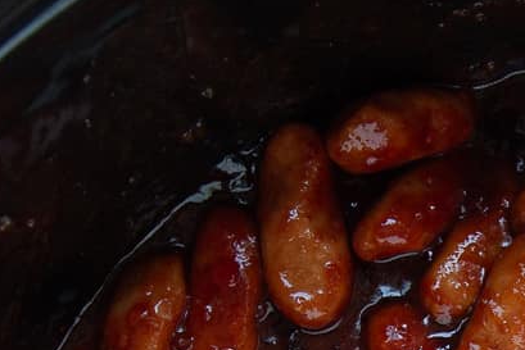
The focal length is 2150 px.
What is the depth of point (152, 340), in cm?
52.2
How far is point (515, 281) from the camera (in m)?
0.513
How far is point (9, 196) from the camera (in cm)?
49.1
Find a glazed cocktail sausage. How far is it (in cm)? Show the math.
Pixel: (303, 230)
Edge pixels: (289, 126), (315, 327)
Span in pixels = √((315 − 289)² + (327 − 126)²) = 203 px
Real span ≈ 4.9 cm
Distance from the camera = focal length × real span ÷ span in pixels = 2150 × 4.9 ÷ 203 = 51.9 cm
